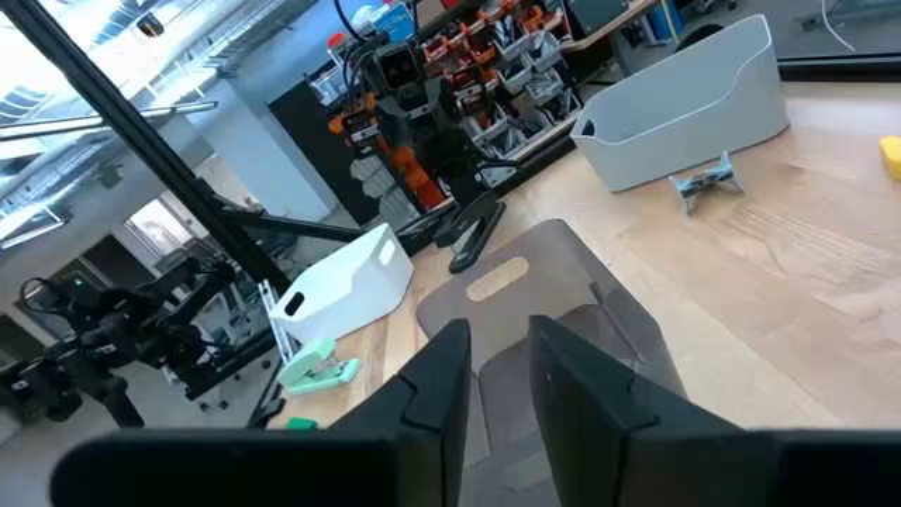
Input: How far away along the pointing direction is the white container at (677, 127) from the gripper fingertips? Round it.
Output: 36 cm.
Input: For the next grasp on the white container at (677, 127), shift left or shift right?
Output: Right.
